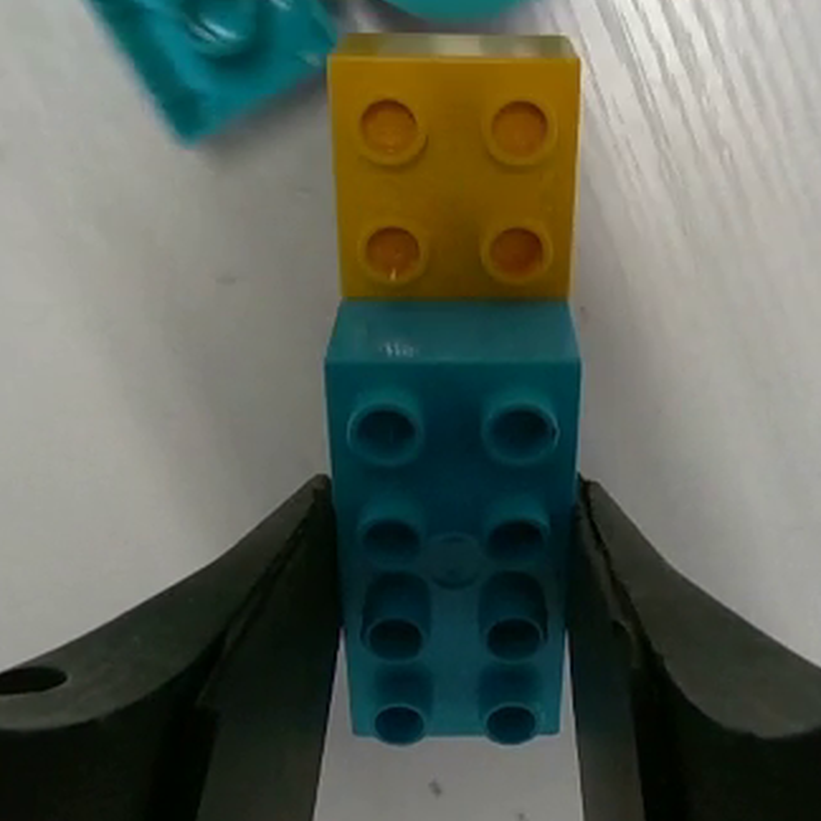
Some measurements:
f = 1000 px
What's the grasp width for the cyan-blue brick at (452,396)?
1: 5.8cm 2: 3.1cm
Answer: 2
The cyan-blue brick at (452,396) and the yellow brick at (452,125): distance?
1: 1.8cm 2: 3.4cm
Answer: 2
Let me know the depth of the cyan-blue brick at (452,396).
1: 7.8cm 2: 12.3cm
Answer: 2
